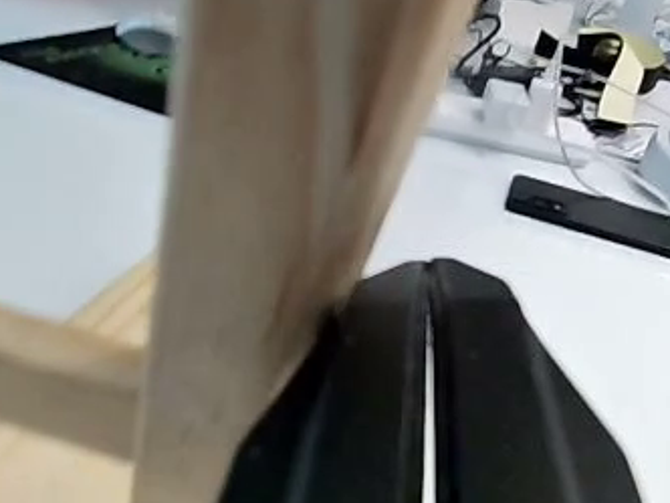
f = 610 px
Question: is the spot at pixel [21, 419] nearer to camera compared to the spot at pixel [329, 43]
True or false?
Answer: False.

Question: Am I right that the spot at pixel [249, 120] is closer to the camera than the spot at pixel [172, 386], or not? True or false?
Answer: True.

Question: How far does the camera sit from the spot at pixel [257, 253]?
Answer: Around 7.5cm.

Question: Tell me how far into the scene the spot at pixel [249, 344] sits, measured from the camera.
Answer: Around 8.1cm.

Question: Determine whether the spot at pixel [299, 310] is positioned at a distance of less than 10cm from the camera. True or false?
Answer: True.

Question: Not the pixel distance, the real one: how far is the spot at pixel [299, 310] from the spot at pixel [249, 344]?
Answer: Around 0.8cm.

